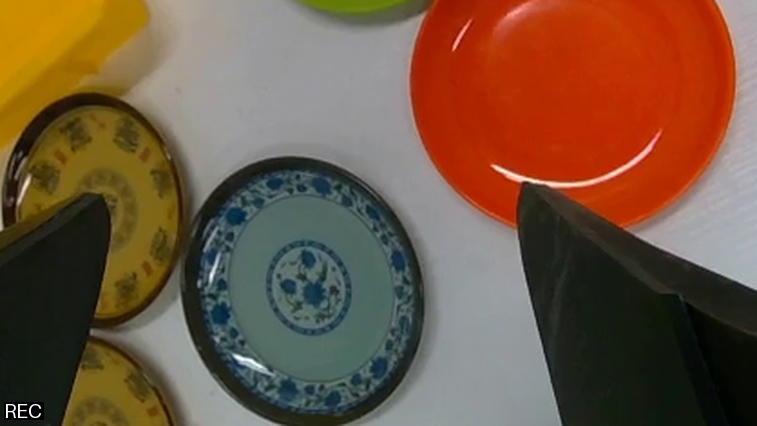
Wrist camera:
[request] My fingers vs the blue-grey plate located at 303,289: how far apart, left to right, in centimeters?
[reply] The horizontal offset in the image from the tool tip to the blue-grey plate located at 303,289 is 1.3 cm to the left.
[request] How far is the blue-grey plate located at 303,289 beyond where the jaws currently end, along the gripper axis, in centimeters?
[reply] The along-axis distance from the fingertips to the blue-grey plate located at 303,289 works out to 10.4 cm.
